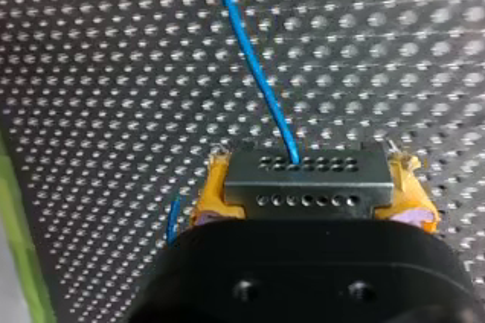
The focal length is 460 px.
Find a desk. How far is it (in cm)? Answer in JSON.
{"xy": [481, 72], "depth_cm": 29.1}
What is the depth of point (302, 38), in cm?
32.3
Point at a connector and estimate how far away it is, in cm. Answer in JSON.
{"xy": [305, 168], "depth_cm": 12.2}
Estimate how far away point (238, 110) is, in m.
0.362
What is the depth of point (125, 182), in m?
0.432
